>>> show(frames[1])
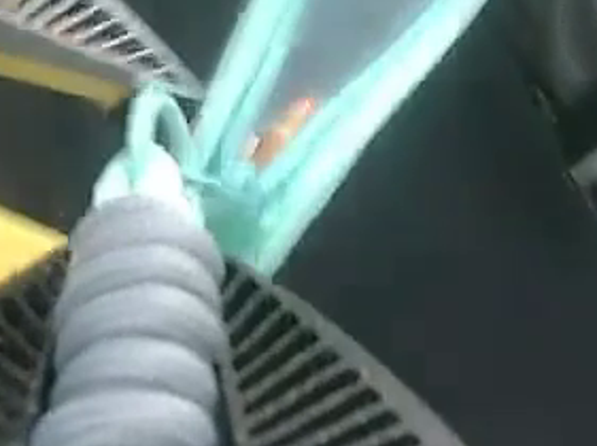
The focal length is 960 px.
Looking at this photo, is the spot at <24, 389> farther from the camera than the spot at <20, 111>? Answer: no
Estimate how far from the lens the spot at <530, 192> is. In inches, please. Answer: around 20.1 inches
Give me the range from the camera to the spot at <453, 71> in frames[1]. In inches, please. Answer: around 20.3 inches
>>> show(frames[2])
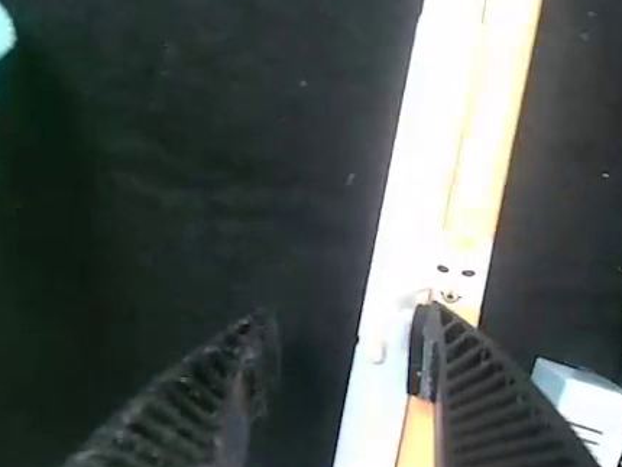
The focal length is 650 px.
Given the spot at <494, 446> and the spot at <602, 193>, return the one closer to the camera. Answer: the spot at <494, 446>
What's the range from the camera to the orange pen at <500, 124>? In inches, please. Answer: around 5.3 inches
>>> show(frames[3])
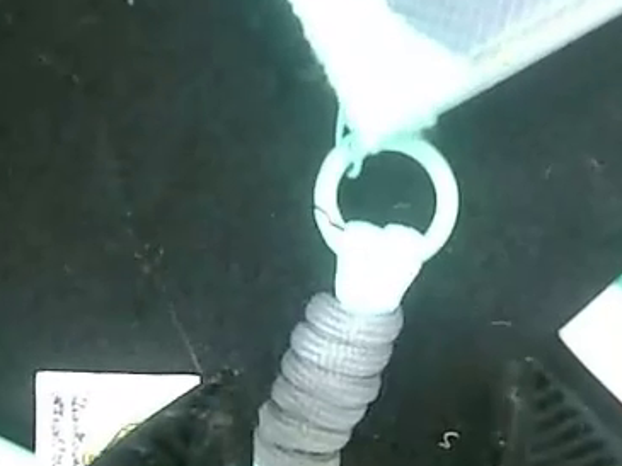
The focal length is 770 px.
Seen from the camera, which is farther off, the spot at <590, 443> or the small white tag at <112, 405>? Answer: the small white tag at <112, 405>
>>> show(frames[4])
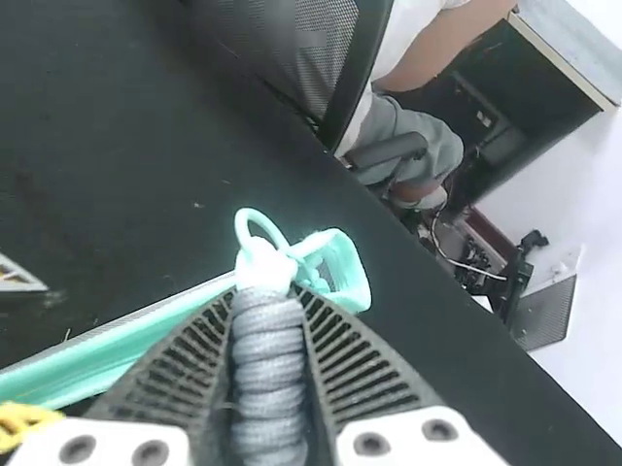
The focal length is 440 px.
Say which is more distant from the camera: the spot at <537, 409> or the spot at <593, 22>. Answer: the spot at <593, 22>
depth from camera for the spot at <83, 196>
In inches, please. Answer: around 13.4 inches
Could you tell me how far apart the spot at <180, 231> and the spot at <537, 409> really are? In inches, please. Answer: around 15.0 inches
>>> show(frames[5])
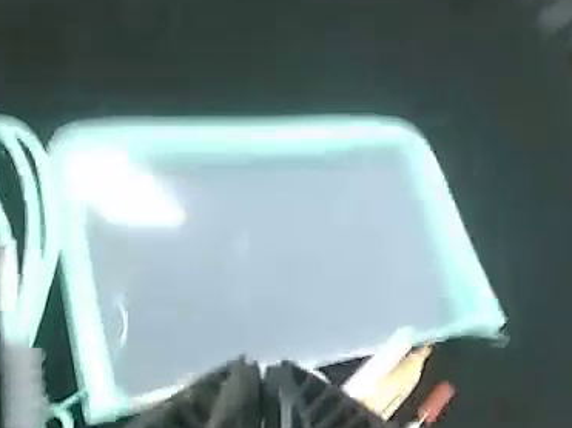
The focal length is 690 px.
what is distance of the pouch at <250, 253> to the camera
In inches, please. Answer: around 14.5 inches
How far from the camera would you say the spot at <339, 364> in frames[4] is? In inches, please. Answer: around 3.8 inches
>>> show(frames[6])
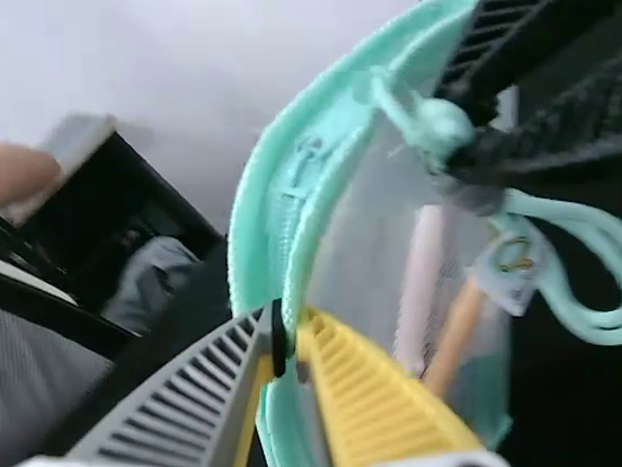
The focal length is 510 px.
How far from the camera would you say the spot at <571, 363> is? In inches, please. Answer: around 10.4 inches
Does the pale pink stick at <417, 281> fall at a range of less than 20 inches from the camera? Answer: yes
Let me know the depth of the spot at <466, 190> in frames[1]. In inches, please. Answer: around 19.3 inches
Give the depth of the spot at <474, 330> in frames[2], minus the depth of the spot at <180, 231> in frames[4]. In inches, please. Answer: -9.7 inches
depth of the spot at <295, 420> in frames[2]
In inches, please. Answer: around 5.9 inches
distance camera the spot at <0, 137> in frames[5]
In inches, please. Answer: around 13.0 inches
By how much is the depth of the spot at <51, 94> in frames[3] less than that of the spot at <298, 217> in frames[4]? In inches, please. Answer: 11.3 inches
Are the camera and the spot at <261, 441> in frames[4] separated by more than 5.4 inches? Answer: no
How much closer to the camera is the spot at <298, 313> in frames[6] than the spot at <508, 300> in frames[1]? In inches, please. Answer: 13.9 inches
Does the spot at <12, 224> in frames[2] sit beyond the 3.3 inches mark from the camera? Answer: yes
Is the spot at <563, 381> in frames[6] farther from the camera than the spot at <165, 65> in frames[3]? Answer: yes
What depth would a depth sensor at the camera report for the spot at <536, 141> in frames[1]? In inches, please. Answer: around 20.7 inches
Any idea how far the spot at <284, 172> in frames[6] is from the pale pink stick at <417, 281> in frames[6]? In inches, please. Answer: around 2.2 inches
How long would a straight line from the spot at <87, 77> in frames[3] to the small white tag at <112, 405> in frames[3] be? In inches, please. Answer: around 2.4 inches
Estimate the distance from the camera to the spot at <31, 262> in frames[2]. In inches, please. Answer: around 5.9 inches
